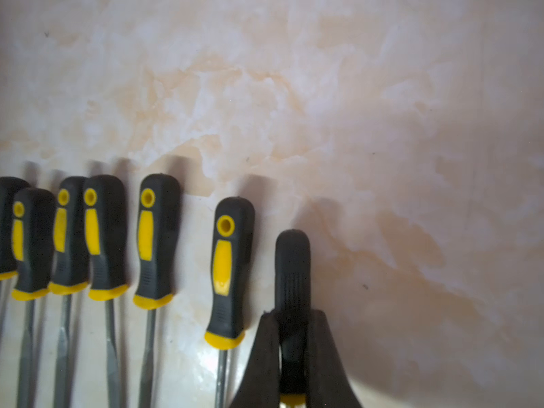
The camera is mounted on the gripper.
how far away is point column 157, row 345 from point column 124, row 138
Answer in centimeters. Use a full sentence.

Point column 124, row 138 and point column 157, row 345 are 11.0 centimeters apart.

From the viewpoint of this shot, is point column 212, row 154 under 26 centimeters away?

yes

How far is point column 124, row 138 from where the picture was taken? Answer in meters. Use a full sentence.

The camera sees point column 124, row 138 at a depth of 0.140 meters.

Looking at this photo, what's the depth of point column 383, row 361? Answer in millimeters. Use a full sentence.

Seen from the camera, point column 383, row 361 lies at a depth of 91 millimeters.

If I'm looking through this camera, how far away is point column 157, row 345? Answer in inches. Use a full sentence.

From the viewpoint of this photo, point column 157, row 345 is 5.1 inches away.

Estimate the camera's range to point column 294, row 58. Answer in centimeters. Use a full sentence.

The z-distance from the camera to point column 294, row 58 is 10.7 centimeters.

